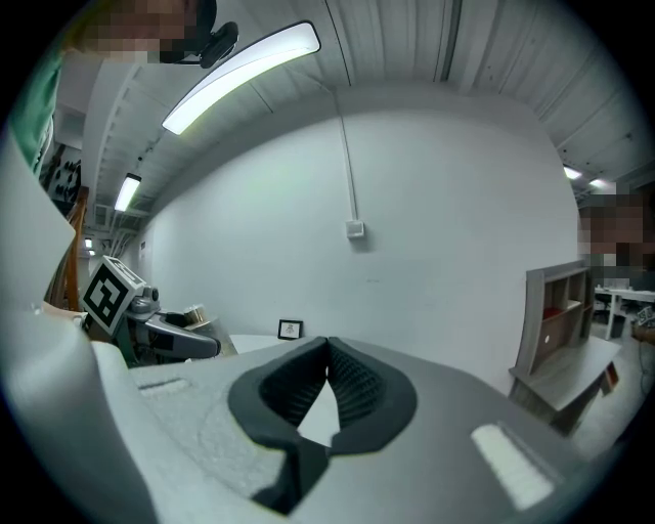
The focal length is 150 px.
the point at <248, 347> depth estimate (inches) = 29.3
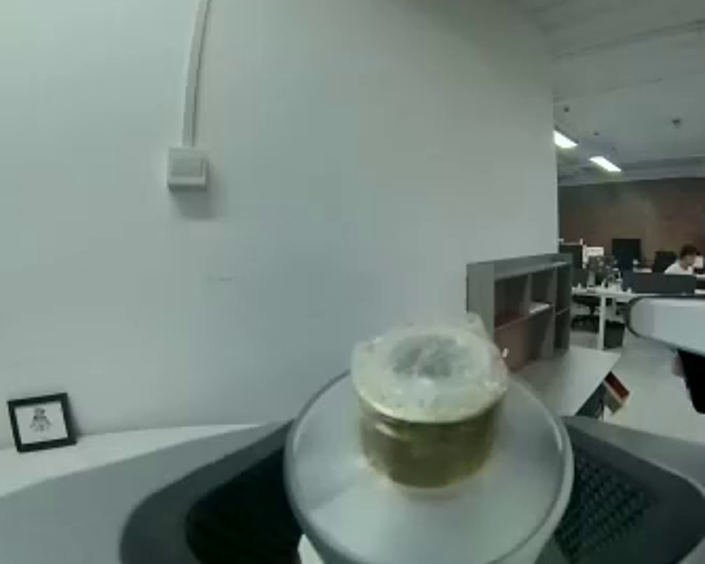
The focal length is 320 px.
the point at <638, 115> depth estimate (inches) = 101.1
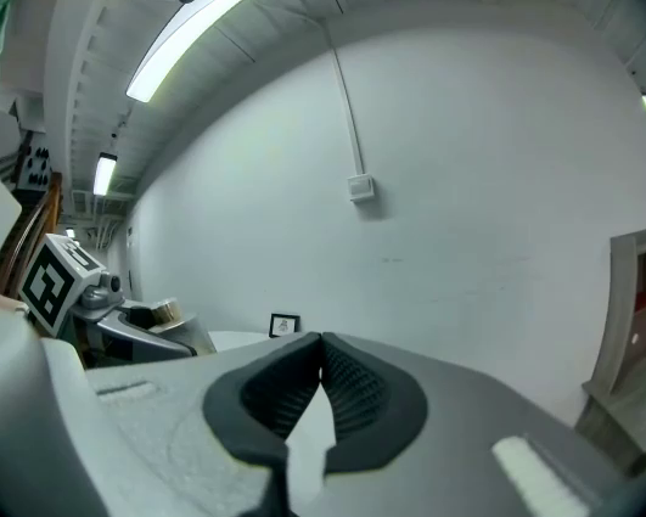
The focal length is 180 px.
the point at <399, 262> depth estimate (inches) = 24.0
